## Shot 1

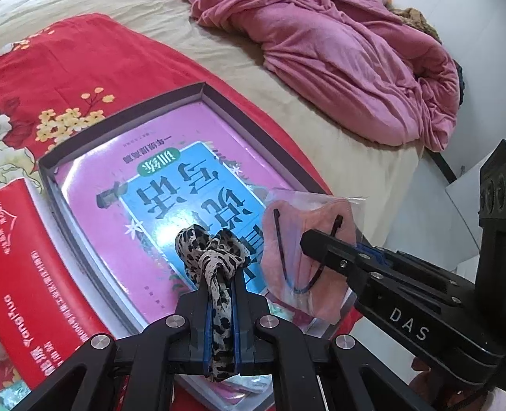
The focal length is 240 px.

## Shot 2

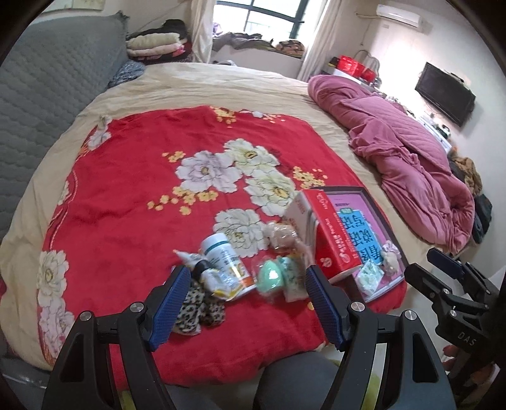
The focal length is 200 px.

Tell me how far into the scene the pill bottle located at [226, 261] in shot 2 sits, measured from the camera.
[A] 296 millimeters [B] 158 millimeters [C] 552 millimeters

A

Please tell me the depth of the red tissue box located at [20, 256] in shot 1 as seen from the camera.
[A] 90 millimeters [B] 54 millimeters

A

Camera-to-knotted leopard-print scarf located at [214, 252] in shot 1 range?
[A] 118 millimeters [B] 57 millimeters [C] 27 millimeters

A

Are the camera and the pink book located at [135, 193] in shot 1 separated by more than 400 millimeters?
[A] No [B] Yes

A

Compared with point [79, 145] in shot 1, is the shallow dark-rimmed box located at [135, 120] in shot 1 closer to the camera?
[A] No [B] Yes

A

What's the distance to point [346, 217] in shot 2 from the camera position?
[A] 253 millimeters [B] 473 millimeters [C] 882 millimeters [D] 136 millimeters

B

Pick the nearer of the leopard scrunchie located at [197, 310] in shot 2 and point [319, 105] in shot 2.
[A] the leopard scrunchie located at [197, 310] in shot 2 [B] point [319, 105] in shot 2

A

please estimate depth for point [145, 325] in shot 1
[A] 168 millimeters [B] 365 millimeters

A

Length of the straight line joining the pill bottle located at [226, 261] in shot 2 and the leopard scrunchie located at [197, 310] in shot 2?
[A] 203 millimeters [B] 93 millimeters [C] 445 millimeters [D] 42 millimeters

B

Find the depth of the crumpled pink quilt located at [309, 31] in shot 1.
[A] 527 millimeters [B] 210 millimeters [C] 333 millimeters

C

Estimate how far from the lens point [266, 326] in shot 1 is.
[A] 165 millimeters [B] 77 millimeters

B

